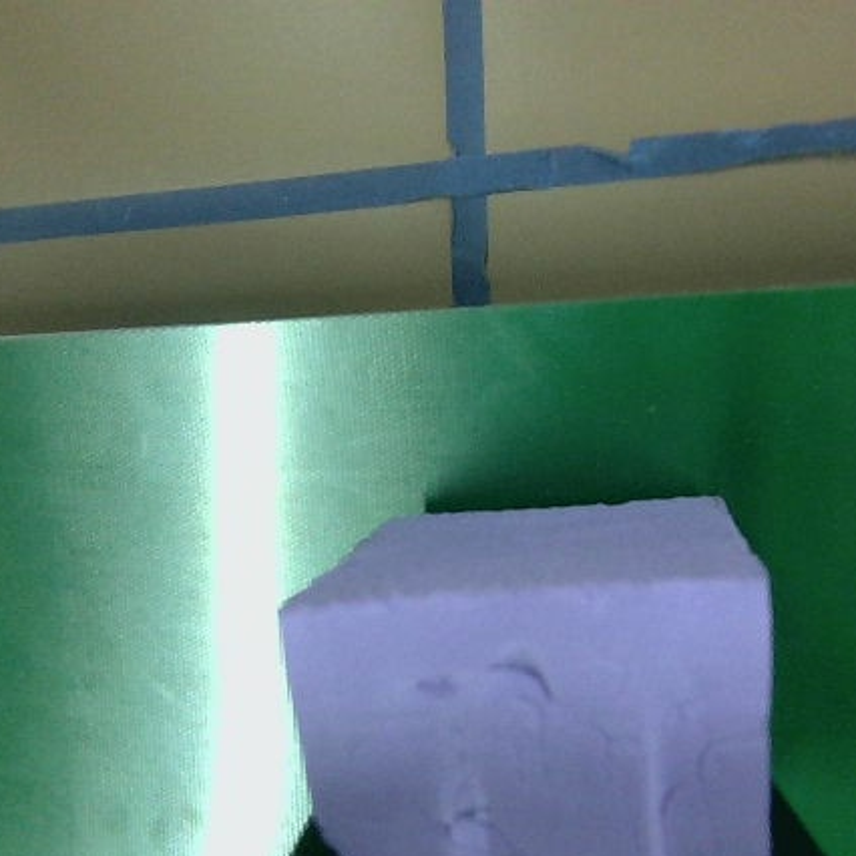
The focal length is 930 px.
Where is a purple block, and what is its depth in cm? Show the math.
Pixel: (533, 692)
Opposite edges: (301, 734), (767, 731)
Size in pixels = sqrt((767 - 301)^2 + (734 - 731)^2) = 466 px
Physical size: about 6.2 cm
Distance from the camera = focal length * physical size / size in pixels = 930 * 6.2 / 466 = 12.4 cm
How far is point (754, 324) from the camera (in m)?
0.170
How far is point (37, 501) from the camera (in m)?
0.202
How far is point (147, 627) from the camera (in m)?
0.201
